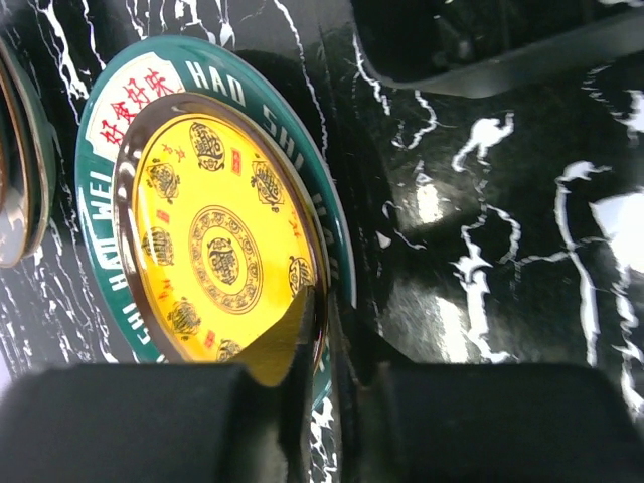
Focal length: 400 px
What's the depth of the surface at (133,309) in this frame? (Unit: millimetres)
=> 254 mm
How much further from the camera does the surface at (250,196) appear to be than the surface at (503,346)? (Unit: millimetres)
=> 31 mm
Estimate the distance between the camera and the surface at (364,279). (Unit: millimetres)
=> 171 mm
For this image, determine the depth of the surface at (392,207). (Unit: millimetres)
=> 155 mm
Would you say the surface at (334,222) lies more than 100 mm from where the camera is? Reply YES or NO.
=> YES
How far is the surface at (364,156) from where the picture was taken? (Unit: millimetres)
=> 156 mm
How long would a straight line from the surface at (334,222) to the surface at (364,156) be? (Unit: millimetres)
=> 31 mm
